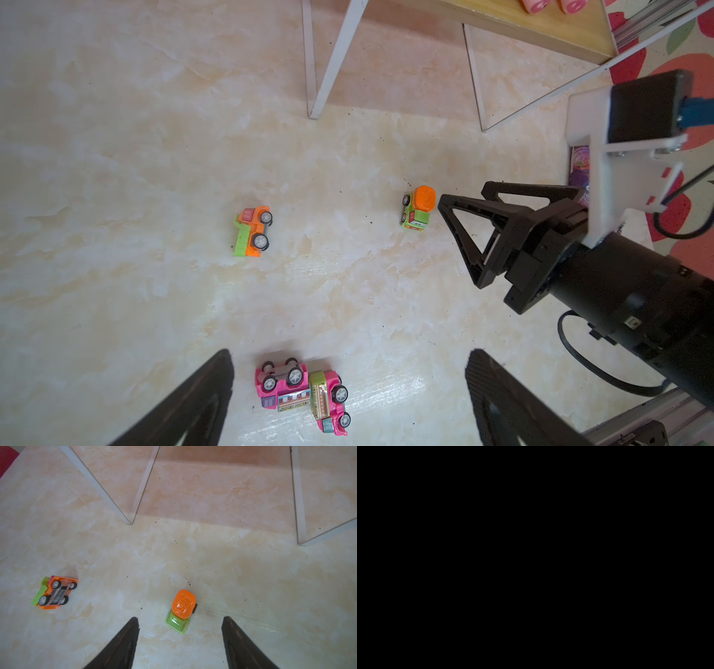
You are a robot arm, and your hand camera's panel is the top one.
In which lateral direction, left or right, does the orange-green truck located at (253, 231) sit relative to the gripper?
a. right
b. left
b. left
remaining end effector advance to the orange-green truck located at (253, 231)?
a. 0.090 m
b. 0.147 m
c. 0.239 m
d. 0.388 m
b. 0.147 m
